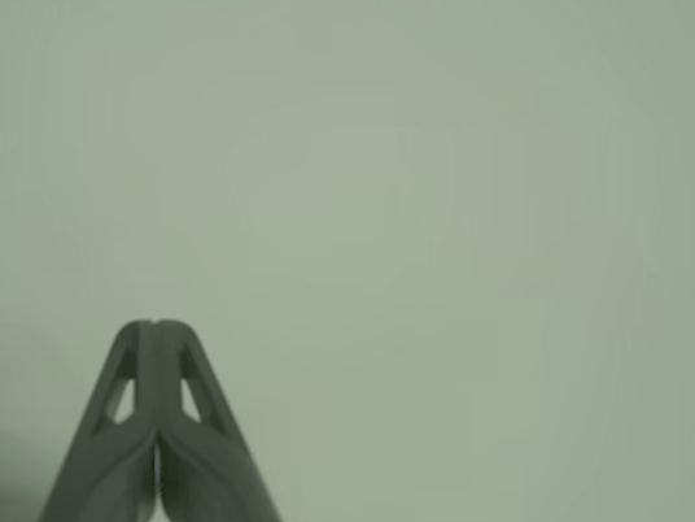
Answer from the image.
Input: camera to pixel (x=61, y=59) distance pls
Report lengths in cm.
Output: about 48.1 centimeters
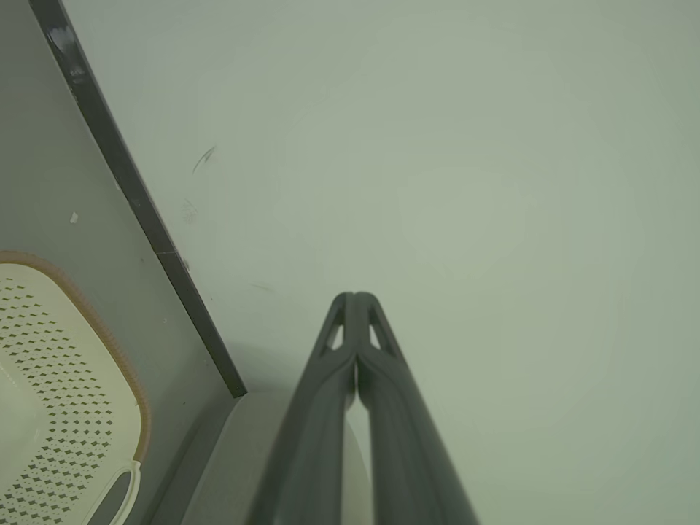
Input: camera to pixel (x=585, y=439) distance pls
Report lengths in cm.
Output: about 76.9 centimeters
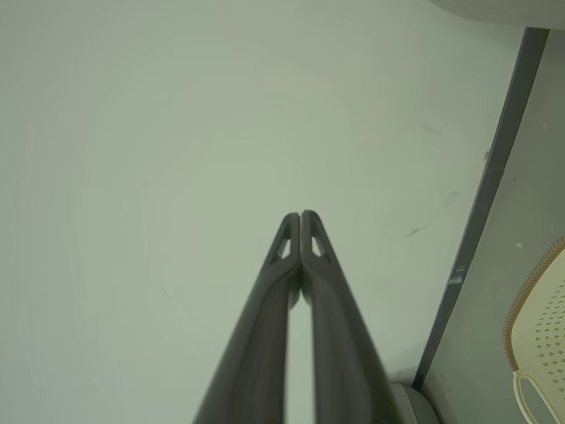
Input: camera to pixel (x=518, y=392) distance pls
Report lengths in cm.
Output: about 41.9 centimeters
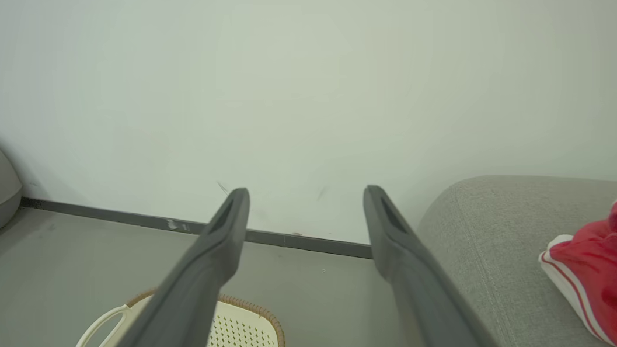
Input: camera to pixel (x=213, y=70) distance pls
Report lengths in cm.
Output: about 57.4 centimeters
